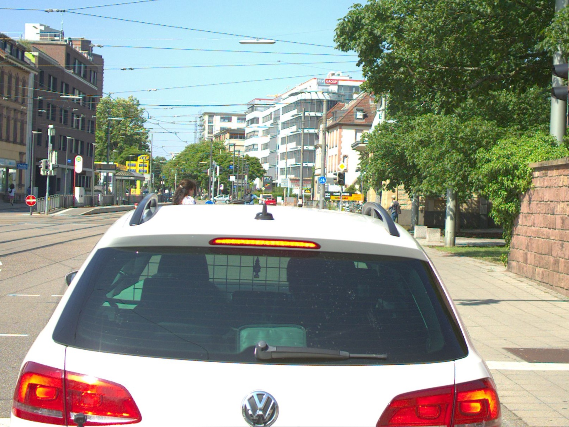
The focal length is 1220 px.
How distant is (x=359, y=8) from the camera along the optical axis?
91.6ft

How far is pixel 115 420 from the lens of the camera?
3627 millimetres

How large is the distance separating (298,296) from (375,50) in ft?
79.7

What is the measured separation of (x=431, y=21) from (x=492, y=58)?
14.2 ft

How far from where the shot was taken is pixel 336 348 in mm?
3760

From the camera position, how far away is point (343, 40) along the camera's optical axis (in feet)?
97.7

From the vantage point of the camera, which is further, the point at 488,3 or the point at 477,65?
the point at 477,65

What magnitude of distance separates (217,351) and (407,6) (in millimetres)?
22876

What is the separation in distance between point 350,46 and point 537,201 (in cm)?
775

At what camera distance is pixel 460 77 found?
29.1 metres

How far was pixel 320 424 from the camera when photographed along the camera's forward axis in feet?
11.8

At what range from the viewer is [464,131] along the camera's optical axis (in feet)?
127

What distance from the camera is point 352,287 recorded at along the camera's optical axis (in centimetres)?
388

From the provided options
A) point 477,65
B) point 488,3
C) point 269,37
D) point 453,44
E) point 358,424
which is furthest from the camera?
point 269,37

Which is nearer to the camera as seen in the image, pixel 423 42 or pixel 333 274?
pixel 333 274

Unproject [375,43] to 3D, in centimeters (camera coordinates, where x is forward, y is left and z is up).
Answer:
(2741, -205, 381)

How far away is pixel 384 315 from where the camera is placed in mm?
3771

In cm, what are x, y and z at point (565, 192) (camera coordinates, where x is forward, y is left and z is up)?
(1949, -450, 34)

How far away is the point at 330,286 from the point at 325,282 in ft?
0.21

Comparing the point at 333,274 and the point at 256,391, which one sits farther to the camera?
the point at 333,274

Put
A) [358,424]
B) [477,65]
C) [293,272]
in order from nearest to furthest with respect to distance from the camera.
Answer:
[358,424] → [293,272] → [477,65]

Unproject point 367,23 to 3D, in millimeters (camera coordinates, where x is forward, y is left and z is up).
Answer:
(27866, -1893, 4317)

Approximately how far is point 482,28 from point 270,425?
23181 mm
